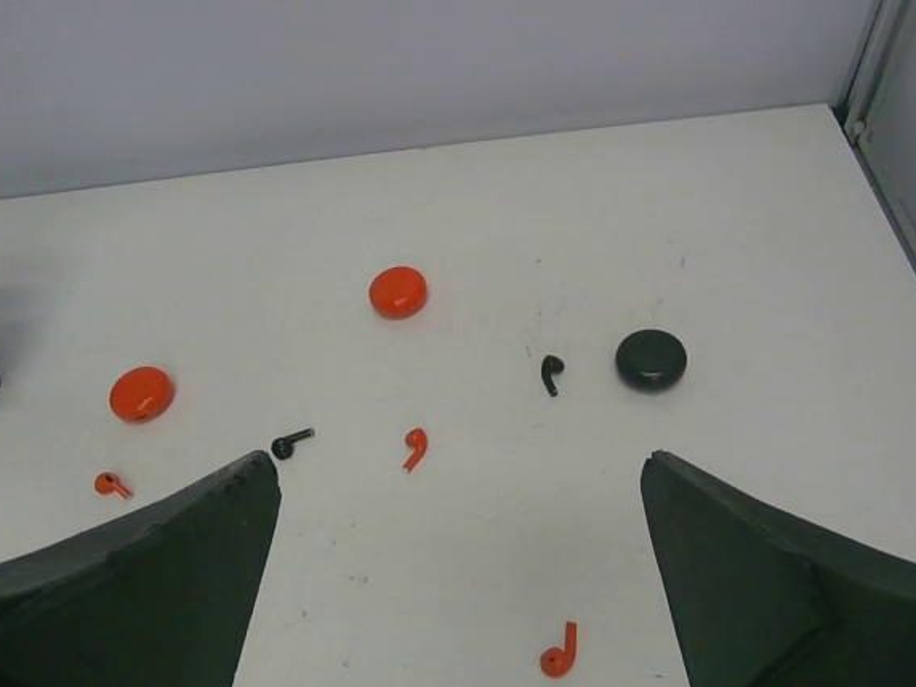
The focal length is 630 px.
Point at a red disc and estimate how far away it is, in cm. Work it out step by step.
Position in the image: (397, 292)
Edges: (370, 301), (425, 283)
Apparent size = √((425 − 370)² + (301 − 283)²) = 58 px
Physical size ≈ 4.8 cm
Depth = focal length × physical size / apparent size = 630 × 4.8 / 58 = 52.1 cm
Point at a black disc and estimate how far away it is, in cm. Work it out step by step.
Position in the image: (650, 359)
Edges: (615, 360), (686, 360)
Apparent size = 686 − 615 = 71 px
Physical size ≈ 4.8 cm
Depth = focal length × physical size / apparent size = 630 × 4.8 / 71 = 42.6 cm
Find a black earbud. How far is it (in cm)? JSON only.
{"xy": [551, 364], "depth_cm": 45.9}
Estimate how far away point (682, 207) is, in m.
0.544
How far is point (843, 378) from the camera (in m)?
0.421
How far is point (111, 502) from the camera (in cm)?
46.2
